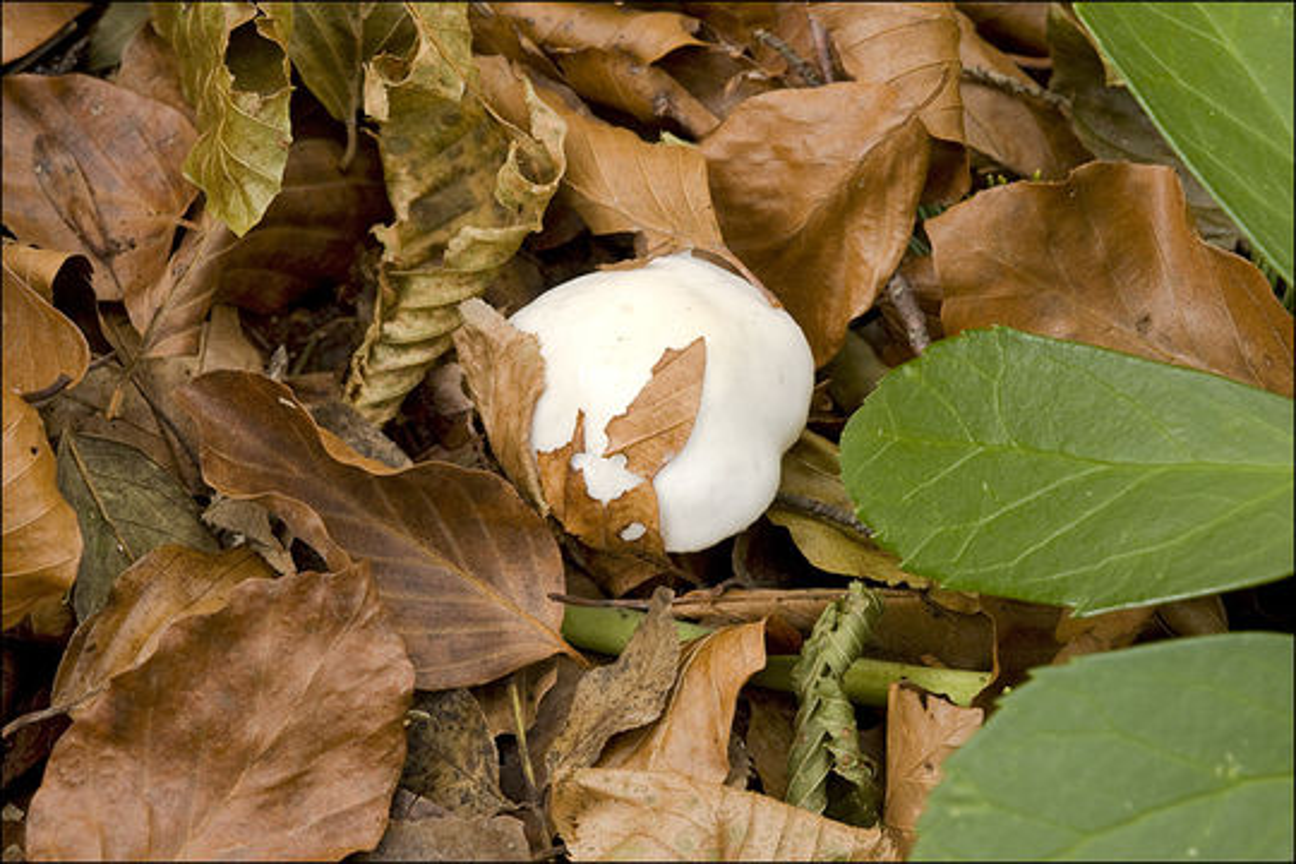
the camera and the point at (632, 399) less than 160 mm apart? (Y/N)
N.

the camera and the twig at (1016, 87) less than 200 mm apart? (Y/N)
N.

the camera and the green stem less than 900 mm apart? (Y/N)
Y.

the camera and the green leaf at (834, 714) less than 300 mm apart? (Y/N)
N.

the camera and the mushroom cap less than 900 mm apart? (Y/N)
Y.

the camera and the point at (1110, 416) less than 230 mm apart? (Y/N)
N.

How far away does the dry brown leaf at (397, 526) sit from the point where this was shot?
Approx. 381 mm.

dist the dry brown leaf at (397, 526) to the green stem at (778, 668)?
Approx. 68 mm.

